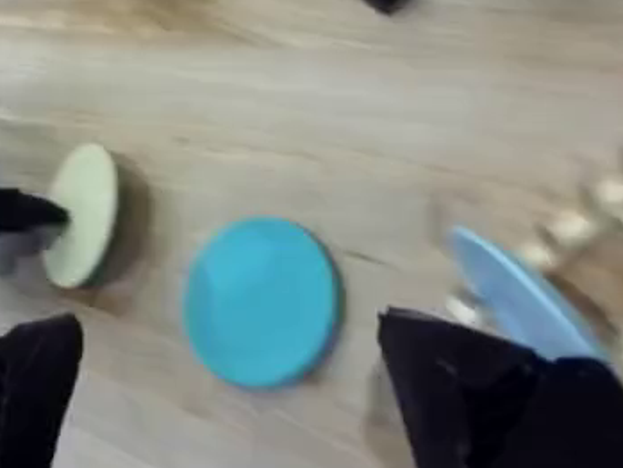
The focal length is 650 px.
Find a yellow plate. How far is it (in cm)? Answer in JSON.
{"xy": [84, 215], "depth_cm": 51.6}
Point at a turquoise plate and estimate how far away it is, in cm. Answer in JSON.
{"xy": [263, 300], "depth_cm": 44.4}
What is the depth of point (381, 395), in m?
0.400
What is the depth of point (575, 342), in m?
0.254
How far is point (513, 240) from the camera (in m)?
0.379
